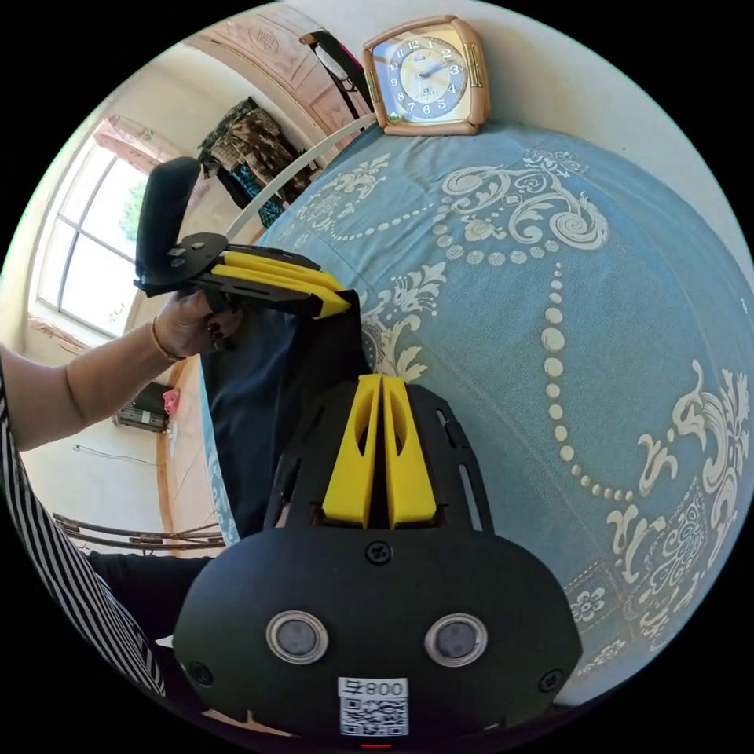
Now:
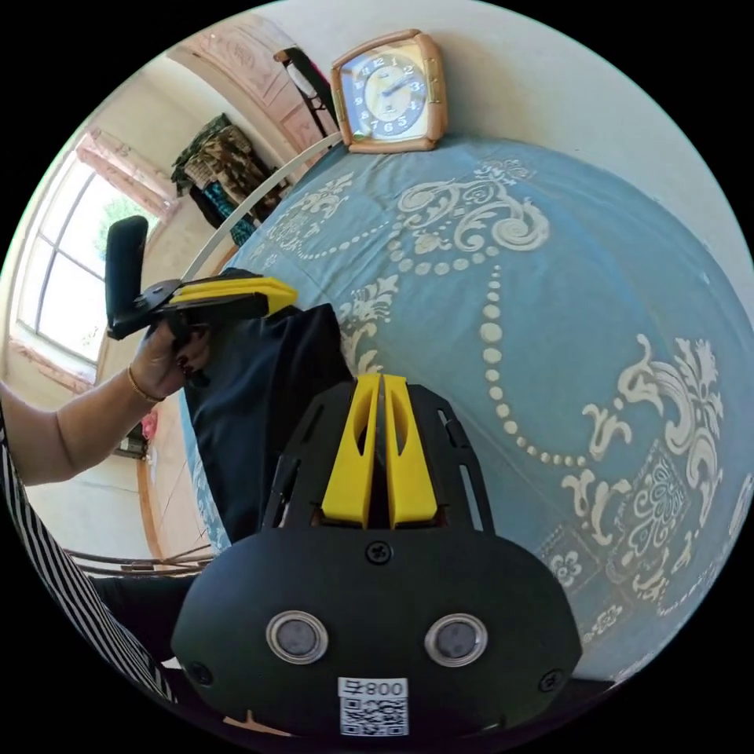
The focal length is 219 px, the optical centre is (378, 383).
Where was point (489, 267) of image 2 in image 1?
[550, 264]
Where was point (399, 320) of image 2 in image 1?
[448, 315]
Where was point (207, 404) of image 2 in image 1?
[226, 391]
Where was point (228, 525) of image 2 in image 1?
[239, 520]
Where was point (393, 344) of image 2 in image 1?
[441, 341]
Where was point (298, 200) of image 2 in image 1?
[330, 181]
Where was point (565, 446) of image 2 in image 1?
[617, 478]
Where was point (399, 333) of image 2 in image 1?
[447, 330]
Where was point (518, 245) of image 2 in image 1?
[579, 242]
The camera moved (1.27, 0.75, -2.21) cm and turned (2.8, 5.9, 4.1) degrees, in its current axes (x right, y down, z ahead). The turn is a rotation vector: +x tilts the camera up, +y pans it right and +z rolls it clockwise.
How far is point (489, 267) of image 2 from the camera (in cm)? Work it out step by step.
In image 1: (550, 264)
Lens distortion: too large to triangulate
Depth ≈ 14.9 cm
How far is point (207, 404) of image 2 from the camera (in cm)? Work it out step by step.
In image 1: (226, 391)
Lens distortion: too large to triangulate
Depth ≈ 23.7 cm
